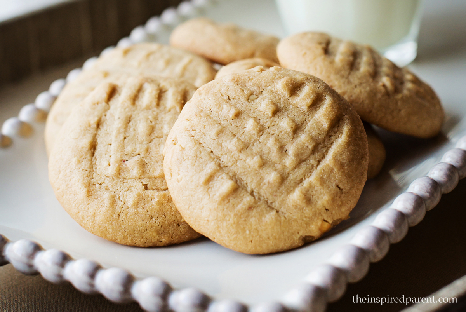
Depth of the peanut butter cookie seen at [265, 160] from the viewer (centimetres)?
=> about 20.6cm
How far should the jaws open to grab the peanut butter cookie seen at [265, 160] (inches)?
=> about 2.5in
